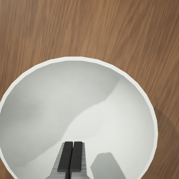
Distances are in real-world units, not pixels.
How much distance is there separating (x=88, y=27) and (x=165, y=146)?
0.590 feet

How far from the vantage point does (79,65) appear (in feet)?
0.346

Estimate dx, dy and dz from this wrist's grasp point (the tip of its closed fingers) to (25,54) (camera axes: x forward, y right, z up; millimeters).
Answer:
(28, -60, 99)

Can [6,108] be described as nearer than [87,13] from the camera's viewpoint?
Yes

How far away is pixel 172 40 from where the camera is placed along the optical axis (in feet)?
0.449

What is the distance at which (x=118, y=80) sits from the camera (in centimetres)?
10.9

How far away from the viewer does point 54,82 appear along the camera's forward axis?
12.8cm

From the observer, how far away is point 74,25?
13.5cm

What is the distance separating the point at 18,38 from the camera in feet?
0.453

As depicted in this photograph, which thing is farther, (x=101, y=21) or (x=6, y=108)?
(x=101, y=21)

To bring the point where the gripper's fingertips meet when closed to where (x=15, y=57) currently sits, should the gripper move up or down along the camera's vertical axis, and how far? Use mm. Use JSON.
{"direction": "up", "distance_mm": 96}

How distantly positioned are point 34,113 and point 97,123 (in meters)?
0.075

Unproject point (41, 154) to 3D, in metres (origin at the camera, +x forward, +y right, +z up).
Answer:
(0.140, -0.055, -0.075)

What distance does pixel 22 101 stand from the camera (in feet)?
0.391

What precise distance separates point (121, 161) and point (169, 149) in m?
0.077

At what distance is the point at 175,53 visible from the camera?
13.9 cm

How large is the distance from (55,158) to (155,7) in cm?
20.5

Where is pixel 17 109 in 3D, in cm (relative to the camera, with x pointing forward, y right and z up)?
(11.9, -7.0, -1.9)

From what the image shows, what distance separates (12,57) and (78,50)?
0.077 m

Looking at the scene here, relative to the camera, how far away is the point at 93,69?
0.363 ft

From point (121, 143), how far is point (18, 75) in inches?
5.70

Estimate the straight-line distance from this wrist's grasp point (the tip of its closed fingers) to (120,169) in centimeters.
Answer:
5.7

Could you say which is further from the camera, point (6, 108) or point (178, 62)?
point (178, 62)

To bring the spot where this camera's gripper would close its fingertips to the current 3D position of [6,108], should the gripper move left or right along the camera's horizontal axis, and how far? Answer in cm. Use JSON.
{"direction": "left", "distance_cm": 5.8}

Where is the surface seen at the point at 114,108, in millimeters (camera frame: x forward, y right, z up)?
(142, 30, -23)
